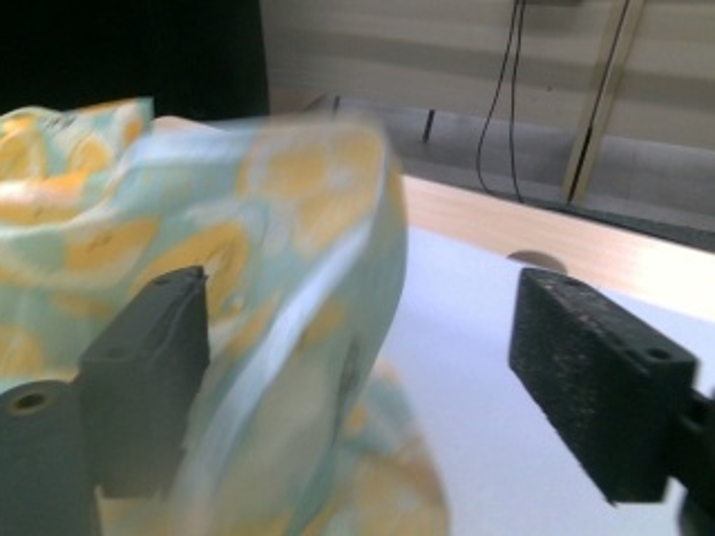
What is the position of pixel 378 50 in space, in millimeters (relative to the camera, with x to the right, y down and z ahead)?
(62, -664, 1484)

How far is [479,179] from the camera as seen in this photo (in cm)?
164.8

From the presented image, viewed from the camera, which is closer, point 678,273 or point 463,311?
point 463,311

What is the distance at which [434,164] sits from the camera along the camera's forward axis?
177.5 cm

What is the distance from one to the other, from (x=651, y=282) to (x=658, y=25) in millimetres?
1072

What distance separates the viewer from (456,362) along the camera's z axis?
293mm

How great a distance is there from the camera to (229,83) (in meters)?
1.271

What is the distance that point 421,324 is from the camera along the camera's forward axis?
0.314 metres

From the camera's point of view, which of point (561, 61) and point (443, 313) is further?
point (561, 61)

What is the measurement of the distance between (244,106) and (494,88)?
704 millimetres

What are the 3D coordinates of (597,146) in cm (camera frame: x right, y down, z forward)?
(65.7, -33.6, 139.0)

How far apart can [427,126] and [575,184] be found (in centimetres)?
69.6

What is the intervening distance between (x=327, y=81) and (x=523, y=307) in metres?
1.682

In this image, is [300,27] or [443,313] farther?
[300,27]

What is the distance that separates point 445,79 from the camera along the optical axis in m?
1.441

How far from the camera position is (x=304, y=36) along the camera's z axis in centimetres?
157.6

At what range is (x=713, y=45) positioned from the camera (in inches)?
45.01
